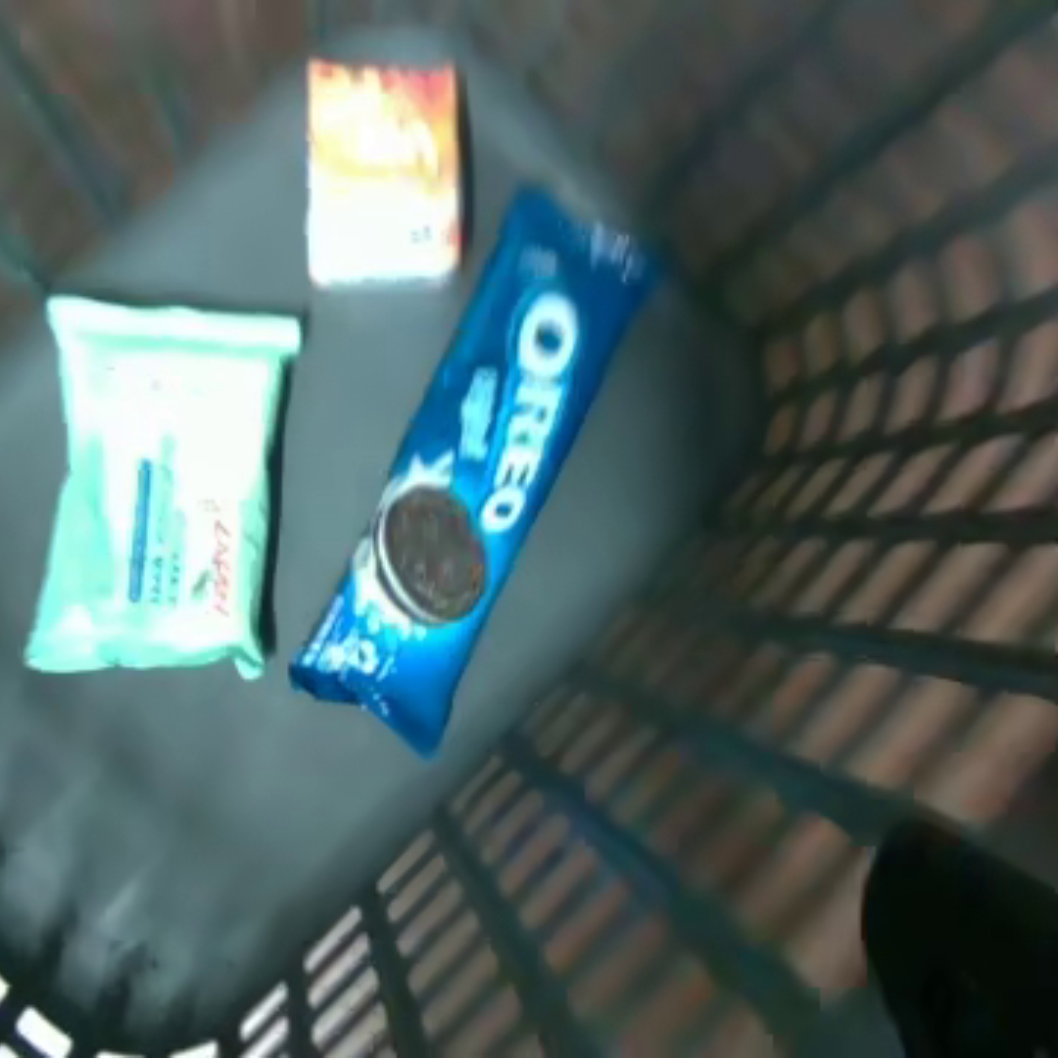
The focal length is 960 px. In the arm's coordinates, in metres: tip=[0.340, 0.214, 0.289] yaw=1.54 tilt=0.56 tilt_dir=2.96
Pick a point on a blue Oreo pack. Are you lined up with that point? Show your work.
Blue Oreo pack: at (471, 474)
Where the gripper would land: (334, 691)
Error right in the image ≈ 0.049 m
Error up in the image ≈ 0.079 m
Image right, in the arm's axes = (cos(yaw), sin(yaw)) = (cos(1.54), sin(1.54)) = (0.031, 1.000)
Image up, in the arm's axes = (-sin(yaw), cos(yaw)) = (-1.000, 0.031)
Move = error right × image right + error up × image up = 0.049 × (0.031, 1.000) + 0.079 × (-1.000, 0.031) = (-0.077, 0.051) m
New position = tip + move = (0.340, 0.214) + (-0.077, 0.051) = (0.263, 0.265) m
Length of the move = √((-0.077)² + 0.051²) = 0.092 m
Lined up (within 0.02 m)? 0.092 ≥ 0.02, so no
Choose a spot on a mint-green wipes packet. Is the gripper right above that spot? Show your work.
Mint-green wipes packet: at (166, 486)
Where the gripper would land: (334, 691)
Error right in the image ≈ -0.060 m
Error up in the image ≈ 0.071 m
Image right, in the arm's axes = (cos(yaw), sin(yaw)) = (cos(1.54), sin(1.54)) = (0.031, 1.000)
Image up, in the arm's axes = (-sin(yaw), cos(yaw)) = (-1.000, 0.031)
Move = error right × image right + error up × image up = -0.060 × (0.031, 1.000) + 0.071 × (-1.000, 0.031) = (-0.073, -0.058) m
New position = tip + move = (0.340, 0.214) + (-0.073, -0.058) = (0.267, 0.156) m
Length of the move = √((-0.073)² + (-0.058)²) = 0.093 m
Lined up (within 0.02 m)? 0.093 ≥ 0.02, so no
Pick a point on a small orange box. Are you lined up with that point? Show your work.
Small orange box: at (383, 171)
Where the gripper would land: (334, 691)
Error right in the image ≈ 0.014 m
Error up in the image ≈ 0.191 m
Image right, in the arm's axes = (cos(yaw), sin(yaw)) = (cos(1.54), sin(1.54)) = (0.031, 1.000)
Image up, in the arm's axes = (-sin(yaw), cos(yaw)) = (-1.000, 0.031)
Move = error right × image right + error up × image up = 0.014 × (0.031, 1.000) + 0.191 × (-1.000, 0.031) = (-0.191, 0.020) m
New position = tip + move = (0.340, 0.214) + (-0.191, 0.020) = (0.149, 0.234) m
Length of the move = √((-0.191)² + 0.020²) = 0.192 m
Lined up (within 0.02 m)? 0.192 ≥ 0.02, so no
